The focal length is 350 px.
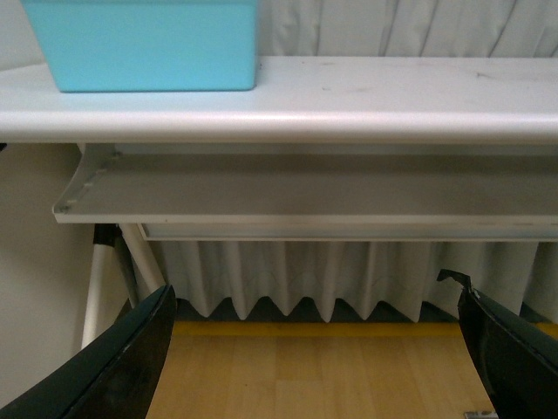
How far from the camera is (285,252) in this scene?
0.836m

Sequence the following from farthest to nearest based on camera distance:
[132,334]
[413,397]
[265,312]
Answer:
[265,312], [413,397], [132,334]

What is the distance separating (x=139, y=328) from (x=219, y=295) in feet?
2.888

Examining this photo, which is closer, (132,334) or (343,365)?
(132,334)

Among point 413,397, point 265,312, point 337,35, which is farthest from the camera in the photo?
point 265,312

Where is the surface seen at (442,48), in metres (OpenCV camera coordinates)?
(0.298, -0.302, 0.628)

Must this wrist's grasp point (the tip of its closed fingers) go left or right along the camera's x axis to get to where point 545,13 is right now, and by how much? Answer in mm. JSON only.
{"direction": "right", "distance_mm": 453}

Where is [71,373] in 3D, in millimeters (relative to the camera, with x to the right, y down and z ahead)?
(-40, 30, 66)

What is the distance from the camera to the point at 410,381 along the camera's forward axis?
80.8 cm

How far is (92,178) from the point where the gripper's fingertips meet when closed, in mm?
618

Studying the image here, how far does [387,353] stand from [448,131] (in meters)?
0.693

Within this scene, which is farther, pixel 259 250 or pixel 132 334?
pixel 259 250

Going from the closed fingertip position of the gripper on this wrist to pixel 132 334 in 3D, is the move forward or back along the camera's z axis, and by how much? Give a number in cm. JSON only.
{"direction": "back", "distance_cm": 2.6}

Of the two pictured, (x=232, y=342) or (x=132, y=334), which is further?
(x=232, y=342)

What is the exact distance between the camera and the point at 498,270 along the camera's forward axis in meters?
0.831

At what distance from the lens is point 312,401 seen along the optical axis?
2.560ft

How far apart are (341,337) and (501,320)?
2.818 feet

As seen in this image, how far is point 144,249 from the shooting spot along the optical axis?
28.99 inches

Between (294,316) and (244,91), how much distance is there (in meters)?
0.683

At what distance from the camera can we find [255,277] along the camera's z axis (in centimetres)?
90.0

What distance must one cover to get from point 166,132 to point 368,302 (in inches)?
28.63

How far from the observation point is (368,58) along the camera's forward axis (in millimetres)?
630

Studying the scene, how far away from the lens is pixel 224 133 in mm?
311

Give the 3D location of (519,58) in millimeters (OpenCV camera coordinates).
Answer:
(443, -288, 635)

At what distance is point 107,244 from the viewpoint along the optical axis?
0.700m

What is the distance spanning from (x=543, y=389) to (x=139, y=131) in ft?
1.048

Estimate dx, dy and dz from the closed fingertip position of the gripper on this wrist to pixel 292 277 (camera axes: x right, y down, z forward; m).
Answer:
(0.027, 0.140, 0.802)
